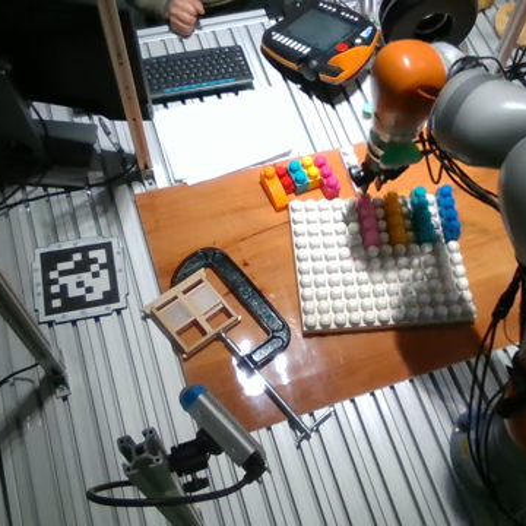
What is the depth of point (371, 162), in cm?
134.0
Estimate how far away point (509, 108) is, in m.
0.92
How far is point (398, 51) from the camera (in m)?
1.07
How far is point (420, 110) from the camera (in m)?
1.12
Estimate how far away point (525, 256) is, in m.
0.86
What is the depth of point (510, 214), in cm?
82.9
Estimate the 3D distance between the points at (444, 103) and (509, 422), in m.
0.48
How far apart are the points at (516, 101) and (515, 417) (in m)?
0.45
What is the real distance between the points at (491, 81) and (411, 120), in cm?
22.0
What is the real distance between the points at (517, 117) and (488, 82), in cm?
7.5
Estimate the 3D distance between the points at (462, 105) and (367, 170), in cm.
43.6
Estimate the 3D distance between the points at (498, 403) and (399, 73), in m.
0.54
